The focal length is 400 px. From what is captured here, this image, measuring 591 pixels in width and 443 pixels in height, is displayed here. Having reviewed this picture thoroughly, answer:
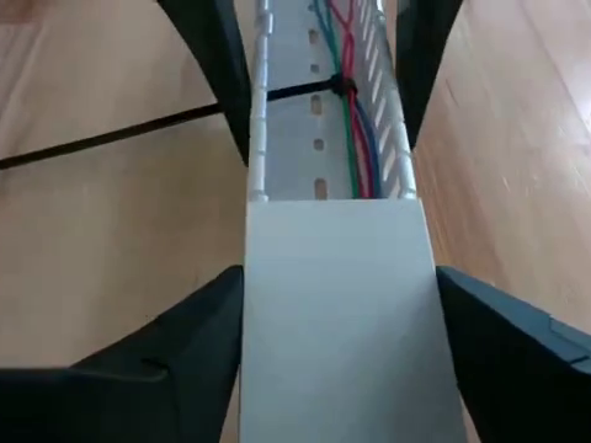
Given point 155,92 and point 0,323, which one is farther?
point 155,92

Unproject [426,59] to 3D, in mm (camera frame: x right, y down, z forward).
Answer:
(44, -54, 132)

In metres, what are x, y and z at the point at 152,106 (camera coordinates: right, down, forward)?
(-0.068, -0.055, 0.194)

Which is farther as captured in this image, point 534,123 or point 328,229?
point 534,123

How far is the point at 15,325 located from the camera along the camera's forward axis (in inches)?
5.65

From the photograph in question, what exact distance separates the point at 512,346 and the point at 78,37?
0.244m

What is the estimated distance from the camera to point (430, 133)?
184mm

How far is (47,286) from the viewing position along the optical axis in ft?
0.494

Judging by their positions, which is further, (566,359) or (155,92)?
(155,92)

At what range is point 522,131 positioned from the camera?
0.593 feet

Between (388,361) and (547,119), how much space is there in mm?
156

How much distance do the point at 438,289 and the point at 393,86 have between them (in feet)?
0.246

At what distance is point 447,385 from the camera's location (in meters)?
0.091

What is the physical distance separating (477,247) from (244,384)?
106 mm

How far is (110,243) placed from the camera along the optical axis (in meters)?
0.159

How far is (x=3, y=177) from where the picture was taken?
175mm

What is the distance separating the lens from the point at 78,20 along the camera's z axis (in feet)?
0.731

